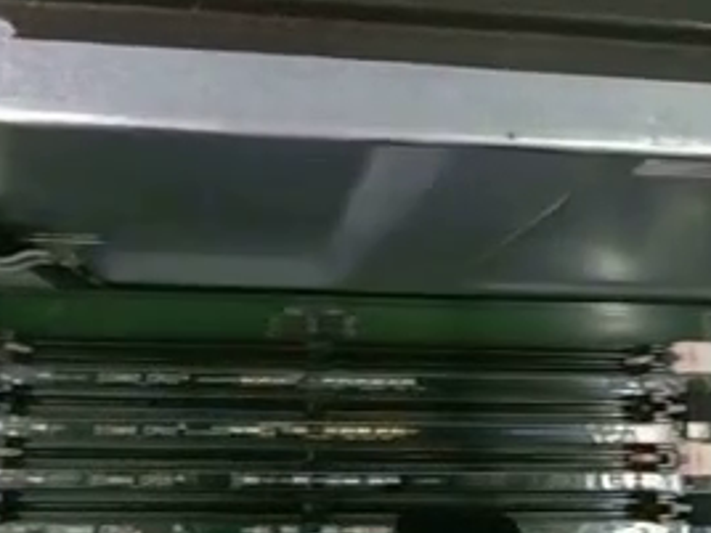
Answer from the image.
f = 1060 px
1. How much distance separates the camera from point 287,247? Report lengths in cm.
roughly 19.0 cm
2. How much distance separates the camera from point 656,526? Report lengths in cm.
roughly 23.1 cm
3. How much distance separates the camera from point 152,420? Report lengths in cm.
roughly 22.1 cm
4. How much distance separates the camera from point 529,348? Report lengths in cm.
roughly 23.2 cm
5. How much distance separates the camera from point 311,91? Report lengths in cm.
roughly 8.2 cm
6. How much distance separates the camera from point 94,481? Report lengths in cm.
roughly 21.8 cm
